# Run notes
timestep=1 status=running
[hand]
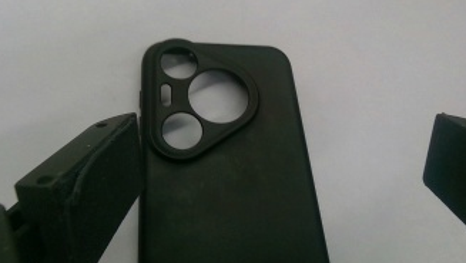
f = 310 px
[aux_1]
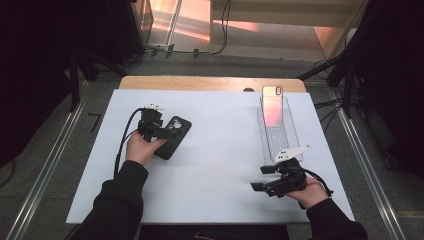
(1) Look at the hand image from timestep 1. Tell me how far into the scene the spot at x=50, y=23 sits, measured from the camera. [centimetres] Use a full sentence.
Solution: The depth of the spot at x=50, y=23 is 15.9 cm.
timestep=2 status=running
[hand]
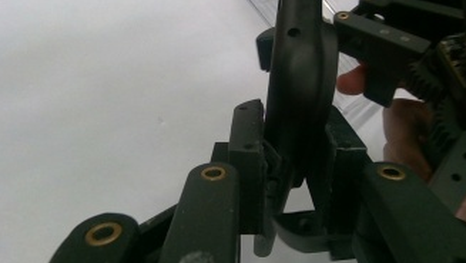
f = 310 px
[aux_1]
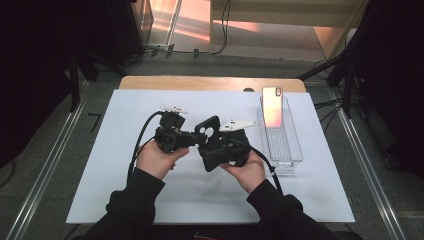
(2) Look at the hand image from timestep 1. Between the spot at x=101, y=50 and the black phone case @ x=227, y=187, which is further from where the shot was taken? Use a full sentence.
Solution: Comparing the black phone case @ x=227, y=187 with the spot at x=101, y=50, the object at greater depth is the spot at x=101, y=50.
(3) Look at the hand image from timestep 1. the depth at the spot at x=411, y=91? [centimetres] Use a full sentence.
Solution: Seen from the camera, the spot at x=411, y=91 lies at a depth of 18.5 cm.
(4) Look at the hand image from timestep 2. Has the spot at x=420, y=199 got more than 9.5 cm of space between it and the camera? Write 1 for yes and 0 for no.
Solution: 0
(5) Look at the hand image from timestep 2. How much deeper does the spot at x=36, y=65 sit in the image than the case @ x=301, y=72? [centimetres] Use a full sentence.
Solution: The difference in camera distance, the spot at x=36, y=65 minus the case @ x=301, y=72, is 15.1 cm.
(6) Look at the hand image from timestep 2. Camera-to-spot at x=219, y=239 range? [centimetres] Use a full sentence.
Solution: The camera's distance to the spot at x=219, y=239 comes out to 5.5 cm.
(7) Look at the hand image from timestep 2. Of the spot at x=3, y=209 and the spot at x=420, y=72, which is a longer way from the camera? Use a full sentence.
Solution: Of the spot at x=3, y=209 and the spot at x=420, y=72, the more remote from the camera is the spot at x=3, y=209.
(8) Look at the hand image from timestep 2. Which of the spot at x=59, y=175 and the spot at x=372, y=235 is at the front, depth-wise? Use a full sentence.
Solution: Comparing the spot at x=59, y=175 with the spot at x=372, y=235, the nearer to the camera is the spot at x=372, y=235.
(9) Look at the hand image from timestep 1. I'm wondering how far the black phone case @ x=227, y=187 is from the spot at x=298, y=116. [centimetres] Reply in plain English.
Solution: Straight-line distance, the spot at x=298, y=116 to the black phone case @ x=227, y=187: 5.2 cm.
